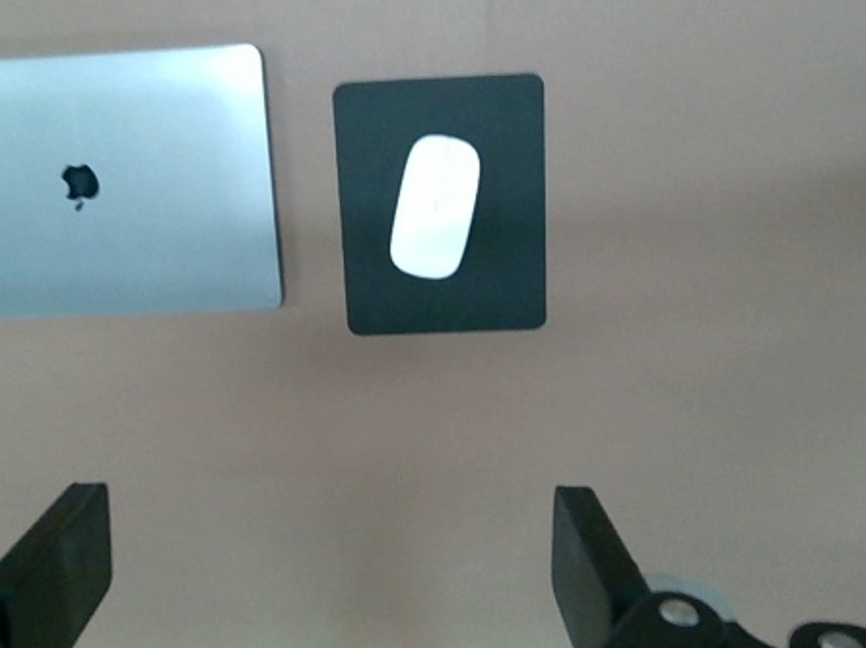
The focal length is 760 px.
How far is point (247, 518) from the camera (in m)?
0.666
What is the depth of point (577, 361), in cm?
62.1
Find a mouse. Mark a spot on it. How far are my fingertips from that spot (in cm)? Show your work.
Where the fingertips would meet: at (333, 504), depth ~ 16.4 cm
Mouse: at (435, 206), depth ~ 59.9 cm
Forward = object depth - fingertip depth = 59.9 - 16.4 = 43.5 cm
Right of the fingertips ~ 5.4 cm
Down from the fingertips ~ -7.3 cm
Straight-line distance = sqrt(forward**2 + right**2 + down**2) = sqrt(43.5**2 + 5.4**2 + (-7.3)**2) = 44.4 cm
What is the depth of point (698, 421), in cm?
62.7
